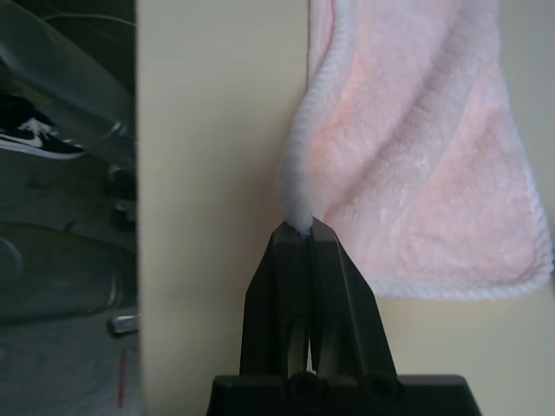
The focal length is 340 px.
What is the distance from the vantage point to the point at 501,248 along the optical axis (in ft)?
0.677

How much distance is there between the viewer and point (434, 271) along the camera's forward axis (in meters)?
0.191

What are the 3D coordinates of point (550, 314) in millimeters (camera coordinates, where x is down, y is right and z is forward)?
(64, 166, 202)

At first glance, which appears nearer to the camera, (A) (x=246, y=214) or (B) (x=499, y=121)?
(A) (x=246, y=214)

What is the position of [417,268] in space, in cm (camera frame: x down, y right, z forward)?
(3.4, 8.1, 18.9)

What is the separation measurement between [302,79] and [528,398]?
217mm

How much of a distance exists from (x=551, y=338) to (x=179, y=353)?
0.679 ft

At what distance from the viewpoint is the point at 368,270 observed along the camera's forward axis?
6.63 inches

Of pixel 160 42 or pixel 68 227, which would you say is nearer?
pixel 160 42

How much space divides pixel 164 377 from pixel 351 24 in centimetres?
22.9

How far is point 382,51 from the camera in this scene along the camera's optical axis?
0.229 m

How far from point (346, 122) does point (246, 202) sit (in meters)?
0.085

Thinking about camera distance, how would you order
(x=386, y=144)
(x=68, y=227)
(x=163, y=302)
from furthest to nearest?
(x=68, y=227) > (x=386, y=144) > (x=163, y=302)

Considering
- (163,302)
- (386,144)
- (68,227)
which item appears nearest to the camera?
(163,302)

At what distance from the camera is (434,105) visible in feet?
0.714

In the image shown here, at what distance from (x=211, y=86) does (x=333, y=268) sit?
0.456ft

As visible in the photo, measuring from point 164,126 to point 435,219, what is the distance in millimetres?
162

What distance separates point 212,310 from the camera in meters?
0.149

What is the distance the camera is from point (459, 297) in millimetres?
186

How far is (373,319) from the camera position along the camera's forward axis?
0.268 ft

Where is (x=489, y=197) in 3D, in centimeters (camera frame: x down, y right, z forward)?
(-0.6, 13.8, 21.5)

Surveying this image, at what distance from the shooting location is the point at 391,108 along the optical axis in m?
0.218

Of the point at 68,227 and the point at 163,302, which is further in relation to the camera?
the point at 68,227
